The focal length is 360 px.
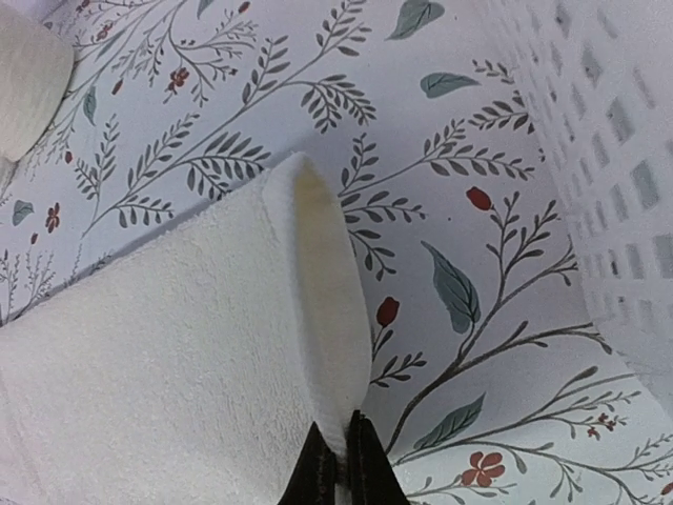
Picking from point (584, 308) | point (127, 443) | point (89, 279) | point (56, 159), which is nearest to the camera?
point (584, 308)

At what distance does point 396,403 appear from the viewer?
11.4cm

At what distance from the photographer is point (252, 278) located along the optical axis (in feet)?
0.409

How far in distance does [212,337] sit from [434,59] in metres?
0.139

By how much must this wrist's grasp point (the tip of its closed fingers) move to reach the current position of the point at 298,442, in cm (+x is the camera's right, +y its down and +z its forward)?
(-1.5, 1.4, 1.9)

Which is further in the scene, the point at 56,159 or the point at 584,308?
the point at 56,159

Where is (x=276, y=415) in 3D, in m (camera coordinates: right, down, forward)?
(-0.022, 0.057, 0.115)

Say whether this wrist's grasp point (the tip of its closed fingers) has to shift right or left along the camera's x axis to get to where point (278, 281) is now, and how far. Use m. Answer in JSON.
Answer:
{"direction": "left", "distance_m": 0.022}

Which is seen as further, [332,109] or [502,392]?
[332,109]

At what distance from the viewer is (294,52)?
0.463 ft

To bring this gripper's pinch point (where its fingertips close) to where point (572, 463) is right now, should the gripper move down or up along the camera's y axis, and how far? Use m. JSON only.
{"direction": "down", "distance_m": 0.026}

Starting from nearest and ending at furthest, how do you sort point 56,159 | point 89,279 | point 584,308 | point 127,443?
point 584,308 → point 127,443 → point 89,279 → point 56,159

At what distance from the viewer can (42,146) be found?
174mm

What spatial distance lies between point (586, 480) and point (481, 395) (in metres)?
0.061

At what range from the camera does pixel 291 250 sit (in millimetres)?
123

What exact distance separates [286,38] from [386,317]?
0.128 m

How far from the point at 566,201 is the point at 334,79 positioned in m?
0.099

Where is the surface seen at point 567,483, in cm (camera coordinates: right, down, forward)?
(8.6, 8.7, 9.5)

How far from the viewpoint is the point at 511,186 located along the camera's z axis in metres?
0.116

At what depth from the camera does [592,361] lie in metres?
0.101

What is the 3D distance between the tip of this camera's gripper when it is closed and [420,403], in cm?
3.2

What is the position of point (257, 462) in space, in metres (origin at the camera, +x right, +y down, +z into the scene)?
(-0.030, 0.078, 0.114)

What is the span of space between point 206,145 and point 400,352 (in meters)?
0.114

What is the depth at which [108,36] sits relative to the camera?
17.6cm

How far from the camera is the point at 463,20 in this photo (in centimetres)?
12.8

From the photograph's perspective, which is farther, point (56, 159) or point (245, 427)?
point (56, 159)
